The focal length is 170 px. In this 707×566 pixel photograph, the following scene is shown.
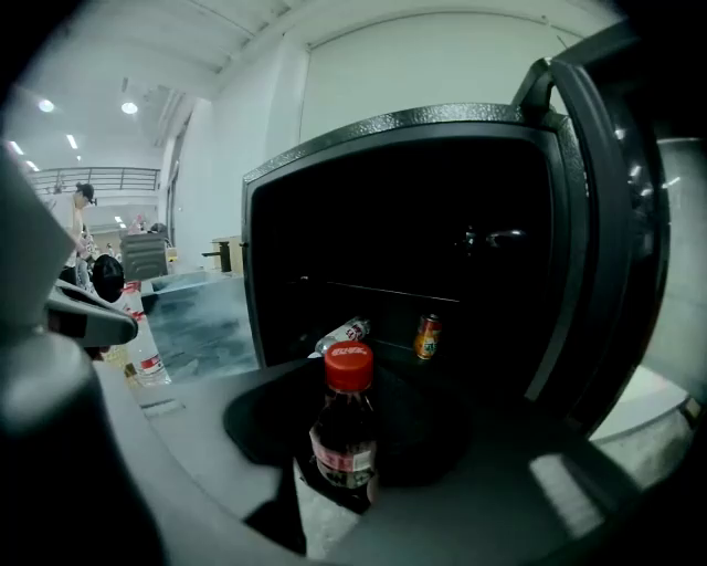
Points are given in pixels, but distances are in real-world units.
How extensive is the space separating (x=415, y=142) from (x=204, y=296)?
805 mm

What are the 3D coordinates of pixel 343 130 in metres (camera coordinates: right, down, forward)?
(-0.007, -0.143, 0.134)

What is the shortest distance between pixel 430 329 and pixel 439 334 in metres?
0.029

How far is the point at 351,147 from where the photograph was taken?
13.4 centimetres

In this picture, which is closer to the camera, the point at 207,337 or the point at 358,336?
the point at 358,336

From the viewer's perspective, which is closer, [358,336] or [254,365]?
[358,336]

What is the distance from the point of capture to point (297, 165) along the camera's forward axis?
167mm

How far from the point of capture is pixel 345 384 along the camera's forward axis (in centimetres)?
8.9

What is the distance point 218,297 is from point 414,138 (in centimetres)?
81.9

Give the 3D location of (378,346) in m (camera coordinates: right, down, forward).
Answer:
(0.081, 0.200, 0.465)

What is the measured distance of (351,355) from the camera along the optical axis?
0.097 meters

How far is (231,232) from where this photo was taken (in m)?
0.897

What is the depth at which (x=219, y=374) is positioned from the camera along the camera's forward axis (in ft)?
1.998

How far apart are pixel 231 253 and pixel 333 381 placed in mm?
1060

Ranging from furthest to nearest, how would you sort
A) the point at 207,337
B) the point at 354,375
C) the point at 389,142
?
1. the point at 207,337
2. the point at 389,142
3. the point at 354,375

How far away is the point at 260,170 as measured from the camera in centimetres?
19.8

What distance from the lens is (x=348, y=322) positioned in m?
0.453
